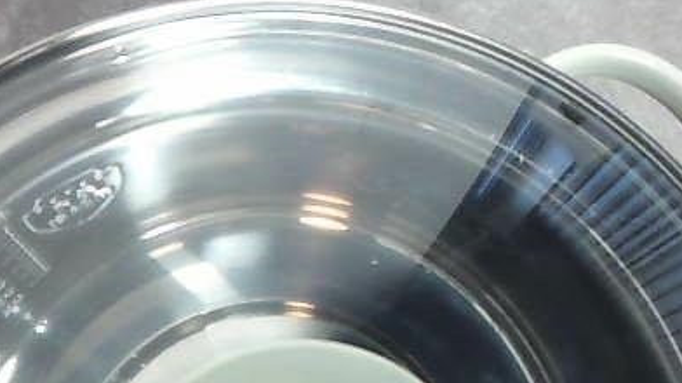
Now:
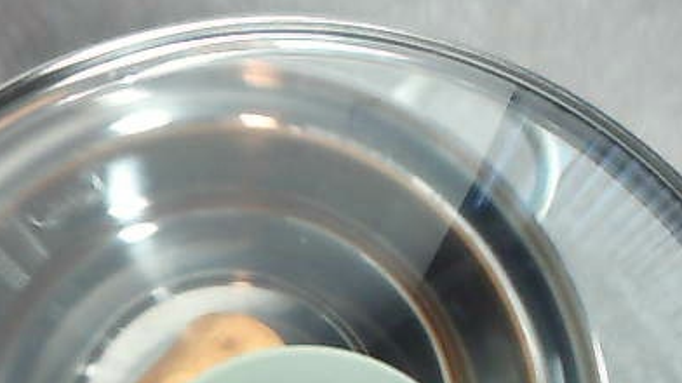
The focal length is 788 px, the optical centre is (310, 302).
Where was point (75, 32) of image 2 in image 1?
out of view
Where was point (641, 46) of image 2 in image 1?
out of view
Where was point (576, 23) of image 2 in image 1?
out of view
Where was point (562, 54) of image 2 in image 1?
out of view
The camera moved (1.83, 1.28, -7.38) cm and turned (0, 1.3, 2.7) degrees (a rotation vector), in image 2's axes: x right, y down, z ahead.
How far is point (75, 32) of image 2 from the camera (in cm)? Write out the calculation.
Match in image 1: out of view, so can't triangulate
Depth ≈ 41.0 cm
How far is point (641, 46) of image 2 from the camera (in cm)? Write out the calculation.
Match in image 1: out of view, so can't triangulate
Depth ≈ 44.7 cm
